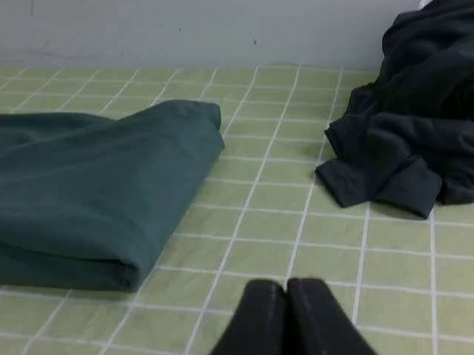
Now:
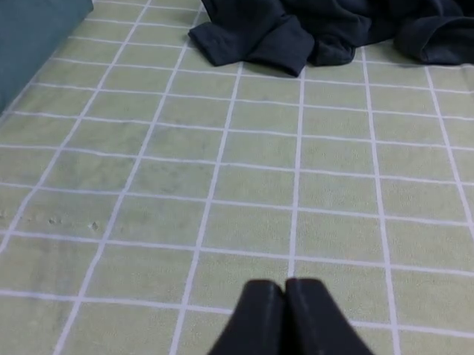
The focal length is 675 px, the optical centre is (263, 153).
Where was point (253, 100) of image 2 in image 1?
[383, 248]
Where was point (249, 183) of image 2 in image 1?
[387, 353]
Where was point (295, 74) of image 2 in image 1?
[424, 216]
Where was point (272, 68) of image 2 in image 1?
[400, 209]
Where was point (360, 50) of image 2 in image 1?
out of view
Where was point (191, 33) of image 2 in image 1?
[318, 171]
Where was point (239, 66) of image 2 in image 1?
[366, 207]
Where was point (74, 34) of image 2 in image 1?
[208, 175]
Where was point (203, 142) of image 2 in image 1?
hidden
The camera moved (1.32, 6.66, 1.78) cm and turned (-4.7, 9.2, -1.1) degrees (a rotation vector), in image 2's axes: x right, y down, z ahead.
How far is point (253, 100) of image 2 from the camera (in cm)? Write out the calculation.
Same point in image 1: (383, 248)
Lens distortion: small
With the camera's turn undone = (383, 248) rotated by (4.7, -9.2, 1.1) degrees = (272, 192)
Shift in y = 192 - 100 = 92 px
Pixels from centre = 192 - 153 = 39 px
Depth = (focal length · move down - pixels from centre · move ahead) / shift = (675 · 6.66 - 39 · 1.78) / 92 = (4495.5 - 69.42) / 92 = 4426.08 / 92 = 48.1 cm
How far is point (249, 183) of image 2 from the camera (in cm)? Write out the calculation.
Same point in image 1: (387, 353)
Lens distortion: small
With the camera's turn undone = (387, 353) rotated by (4.7, -9.2, 1.1) degrees = (273, 293)
Shift in y = 293 - 183 = 110 px
Pixels from centre = 293 - 153 = 140 px
Depth = (focal length · move down - pixels from centre · move ahead) / shift = (675 · 6.66 - 140 · 1.78) / 110 = (4495.5 - 249.2) / 110 = 4246.3 / 110 = 38.6 cm
